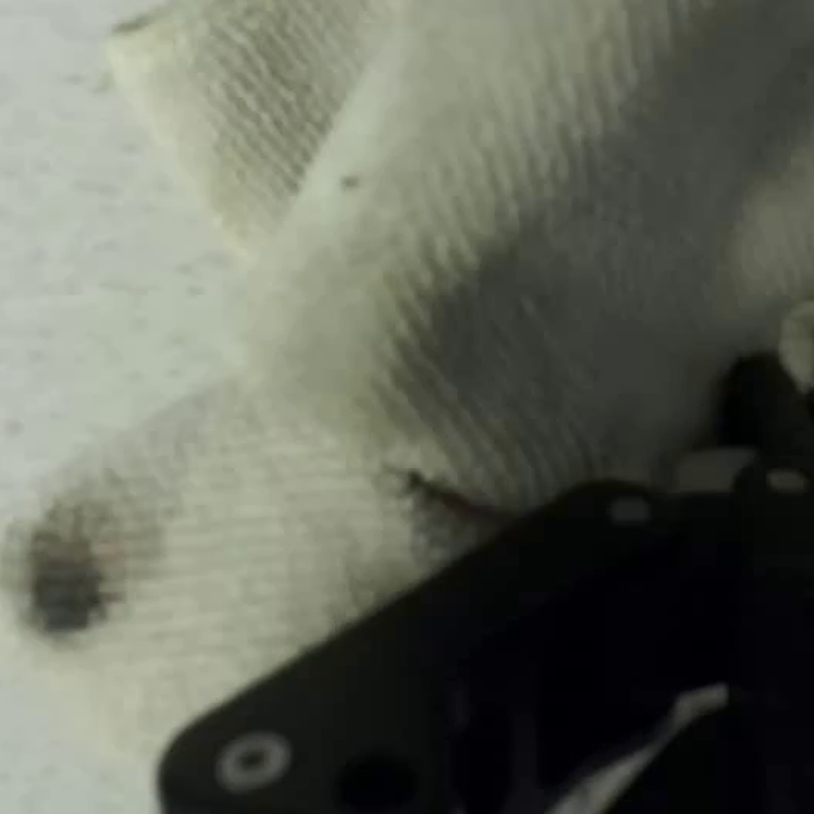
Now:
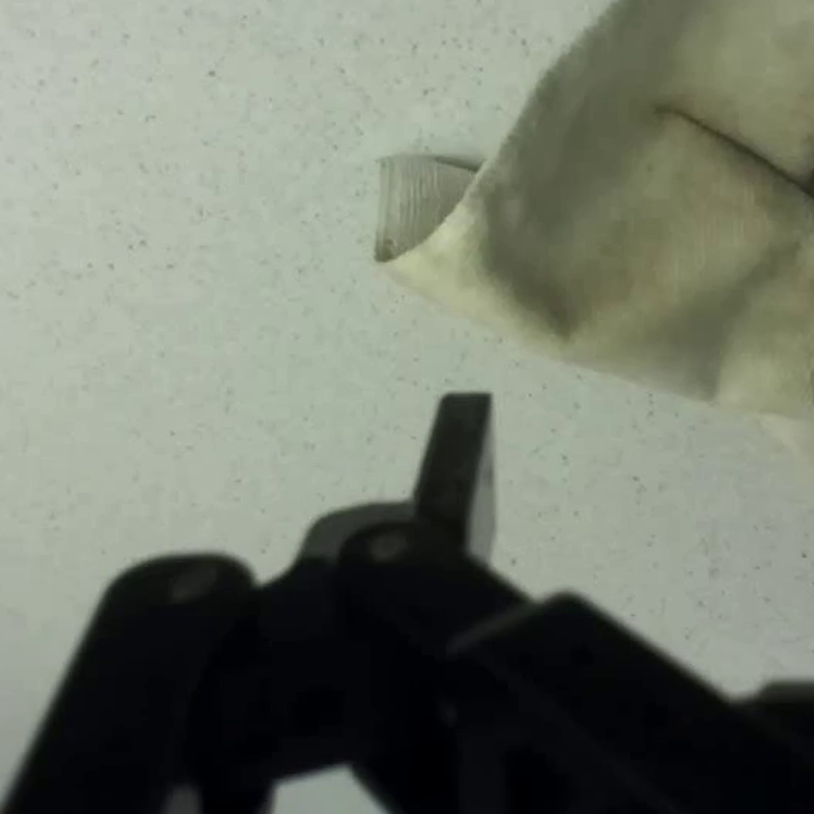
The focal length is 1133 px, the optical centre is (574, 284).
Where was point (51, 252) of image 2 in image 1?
out of view
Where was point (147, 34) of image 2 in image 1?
out of view
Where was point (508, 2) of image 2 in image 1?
out of view
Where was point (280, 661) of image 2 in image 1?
on the gripper
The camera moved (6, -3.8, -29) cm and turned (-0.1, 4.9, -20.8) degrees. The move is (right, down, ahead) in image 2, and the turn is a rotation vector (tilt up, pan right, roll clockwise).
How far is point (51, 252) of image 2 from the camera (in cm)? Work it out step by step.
Match in image 1: out of view, so can't triangulate
Depth ≈ 47.2 cm
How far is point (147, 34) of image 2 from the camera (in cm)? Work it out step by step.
Match in image 1: out of view, so can't triangulate
Depth ≈ 41.6 cm
